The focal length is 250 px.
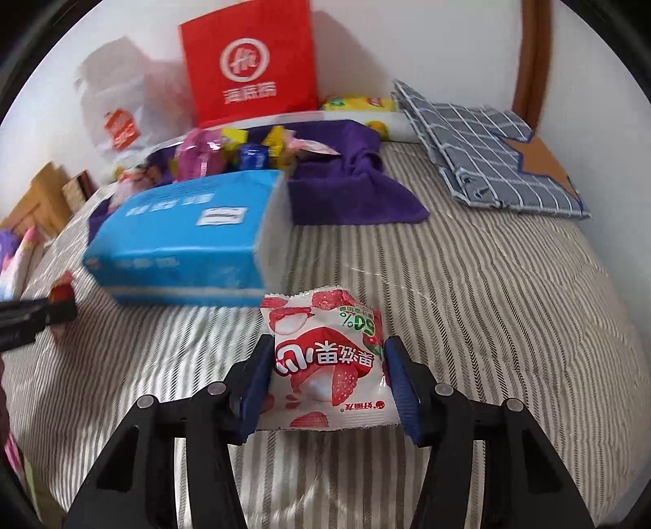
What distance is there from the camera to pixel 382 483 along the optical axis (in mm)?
87

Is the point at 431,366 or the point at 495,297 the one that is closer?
the point at 431,366

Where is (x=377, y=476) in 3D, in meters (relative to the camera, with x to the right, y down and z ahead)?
(0.022, 0.094, 0.089)

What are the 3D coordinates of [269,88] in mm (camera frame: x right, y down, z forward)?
(-102, -313, 318)

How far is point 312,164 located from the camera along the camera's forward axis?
0.874 feet

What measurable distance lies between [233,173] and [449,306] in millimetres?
174

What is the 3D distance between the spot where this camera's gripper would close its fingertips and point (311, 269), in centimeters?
6.3

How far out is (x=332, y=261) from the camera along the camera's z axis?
17.9cm

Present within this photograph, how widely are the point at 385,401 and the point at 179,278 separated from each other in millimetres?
127

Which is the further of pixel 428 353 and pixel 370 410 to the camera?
pixel 428 353

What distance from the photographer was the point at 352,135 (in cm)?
28.4

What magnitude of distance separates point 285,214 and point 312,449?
148 mm

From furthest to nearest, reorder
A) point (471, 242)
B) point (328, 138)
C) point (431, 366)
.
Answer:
point (328, 138) > point (471, 242) > point (431, 366)

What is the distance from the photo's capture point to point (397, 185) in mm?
200

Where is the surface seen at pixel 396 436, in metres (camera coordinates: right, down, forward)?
(0.032, 0.077, 0.101)

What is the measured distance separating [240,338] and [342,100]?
16.80 inches

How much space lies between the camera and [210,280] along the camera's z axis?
0.427 ft

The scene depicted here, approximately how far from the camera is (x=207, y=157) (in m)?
0.234

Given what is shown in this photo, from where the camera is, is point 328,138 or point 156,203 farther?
point 328,138

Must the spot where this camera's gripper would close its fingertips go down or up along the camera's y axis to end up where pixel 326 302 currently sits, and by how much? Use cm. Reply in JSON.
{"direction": "up", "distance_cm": 2.5}

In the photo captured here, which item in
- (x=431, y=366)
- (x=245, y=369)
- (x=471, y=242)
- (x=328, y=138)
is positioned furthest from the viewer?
(x=328, y=138)

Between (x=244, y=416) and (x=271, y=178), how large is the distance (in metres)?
0.138

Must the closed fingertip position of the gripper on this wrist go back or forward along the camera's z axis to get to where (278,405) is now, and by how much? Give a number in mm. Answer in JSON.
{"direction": "back", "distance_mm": 39}

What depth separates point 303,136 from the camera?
319 millimetres

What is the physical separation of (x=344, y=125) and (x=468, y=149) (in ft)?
0.571

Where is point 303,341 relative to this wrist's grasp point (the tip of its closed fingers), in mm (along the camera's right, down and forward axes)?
(-12, -10, -29)

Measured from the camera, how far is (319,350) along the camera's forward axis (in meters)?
0.098
